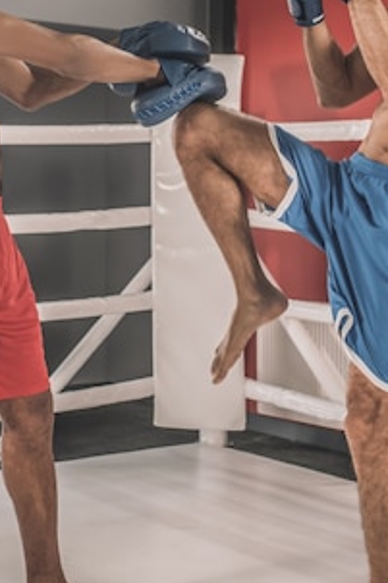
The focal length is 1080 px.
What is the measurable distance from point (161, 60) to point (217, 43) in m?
2.65

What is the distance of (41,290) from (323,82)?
356cm

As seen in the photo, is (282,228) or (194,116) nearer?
(194,116)

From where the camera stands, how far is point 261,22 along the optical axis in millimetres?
4792

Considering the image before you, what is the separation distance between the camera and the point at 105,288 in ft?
20.8

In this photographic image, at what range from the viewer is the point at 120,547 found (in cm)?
315

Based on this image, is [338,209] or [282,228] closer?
[338,209]

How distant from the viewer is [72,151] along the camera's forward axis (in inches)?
244

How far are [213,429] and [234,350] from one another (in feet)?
7.10

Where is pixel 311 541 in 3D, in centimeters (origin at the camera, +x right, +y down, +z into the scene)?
(34, 72, 321)

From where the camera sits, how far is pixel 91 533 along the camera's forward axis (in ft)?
10.7

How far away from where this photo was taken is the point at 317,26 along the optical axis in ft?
8.83

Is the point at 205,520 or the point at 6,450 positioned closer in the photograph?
the point at 6,450

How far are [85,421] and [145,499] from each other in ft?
4.93

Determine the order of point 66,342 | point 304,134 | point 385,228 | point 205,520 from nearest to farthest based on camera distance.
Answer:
1. point 385,228
2. point 205,520
3. point 304,134
4. point 66,342

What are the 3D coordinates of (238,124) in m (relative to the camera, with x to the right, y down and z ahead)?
(0.10, -0.37, 2.40)

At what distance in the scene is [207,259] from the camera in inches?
171

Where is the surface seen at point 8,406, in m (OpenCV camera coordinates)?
(-0.42, 0.26, 2.50)

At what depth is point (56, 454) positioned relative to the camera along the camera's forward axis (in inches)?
174

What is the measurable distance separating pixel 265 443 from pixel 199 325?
25.0 inches

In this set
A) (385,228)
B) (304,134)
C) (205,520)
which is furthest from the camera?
(304,134)

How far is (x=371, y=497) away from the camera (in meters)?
2.43

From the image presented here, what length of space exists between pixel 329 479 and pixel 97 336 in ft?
3.53
